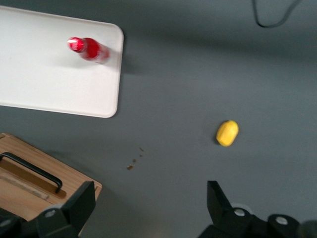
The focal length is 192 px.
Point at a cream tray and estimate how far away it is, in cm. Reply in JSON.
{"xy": [44, 84], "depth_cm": 55.6}
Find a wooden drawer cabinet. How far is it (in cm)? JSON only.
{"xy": [35, 178], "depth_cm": 48.1}
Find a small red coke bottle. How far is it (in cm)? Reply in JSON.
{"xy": [89, 49], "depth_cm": 41.1}
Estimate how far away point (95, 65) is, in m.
0.55
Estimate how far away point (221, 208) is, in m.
0.10
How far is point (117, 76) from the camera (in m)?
0.56
